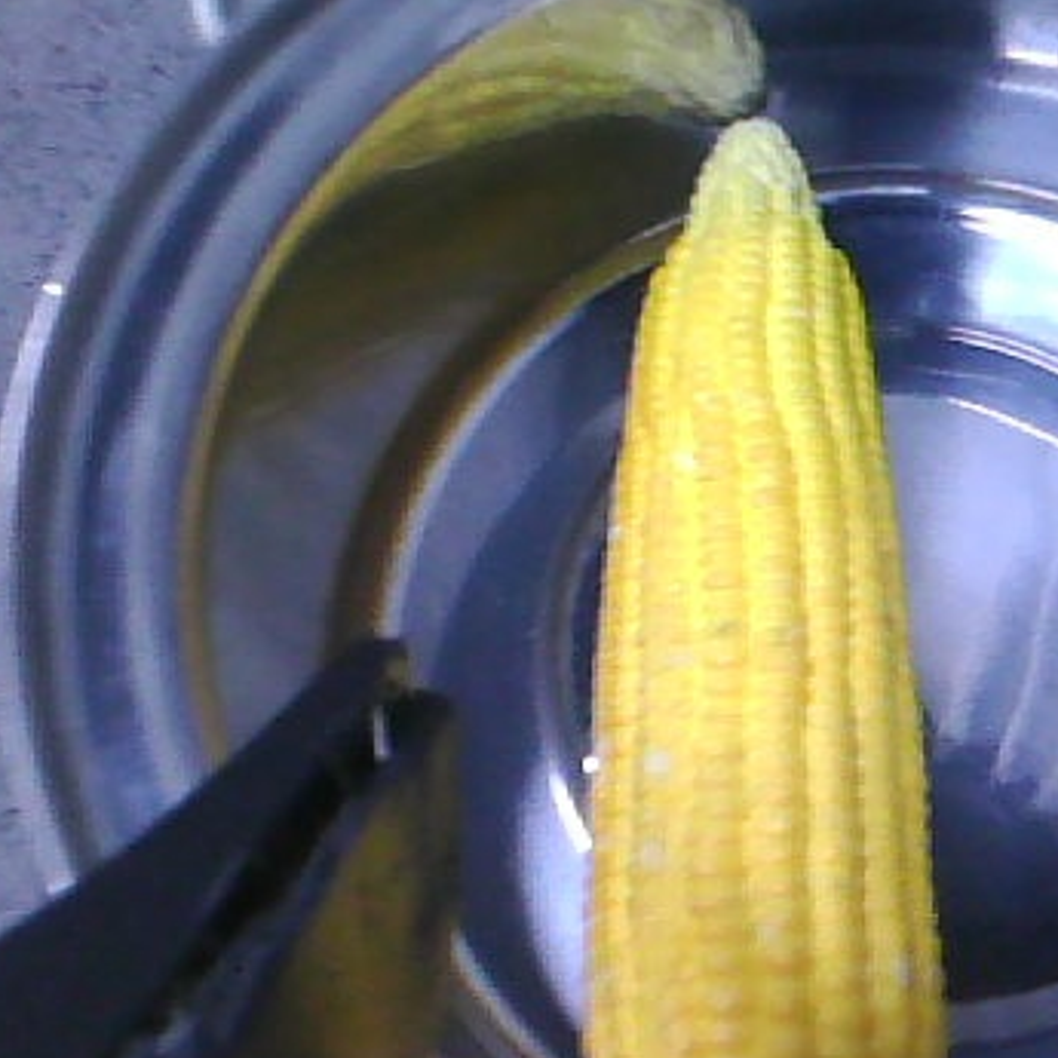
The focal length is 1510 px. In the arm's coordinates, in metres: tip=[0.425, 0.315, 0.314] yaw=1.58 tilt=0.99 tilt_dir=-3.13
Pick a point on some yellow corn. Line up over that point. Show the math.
Yellow corn: pixel (765, 943)
Spot straight below the gripper: (781, 1001)
Gap right in the picture ≈ -0.002 m
Gap up in the picture ≈ 0.007 m
Picture right, in the arm's axes = (cos(yaw), sin(yaw)) = (cos(1.58), sin(1.58)) = (-0.009, 1.000)
Picture up, in the arm's axes = (-sin(yaw), cos(yaw)) = (-1.000, -0.009)
Move = gap right × picture right + gap up × picture up = -0.002 × (-0.009, 1.000) + 0.007 × (-1.000, -0.009) = (-0.007, -0.002) m
Goal = tip + move = (0.425, 0.315) + (-0.007, -0.002) = (0.418, 0.313) m
Length of the move = √((-0.007)² + (-0.002)²) = 0.007 m
Lined up before the move (within 0.02 m)? 0.007 < 0.02, so yes
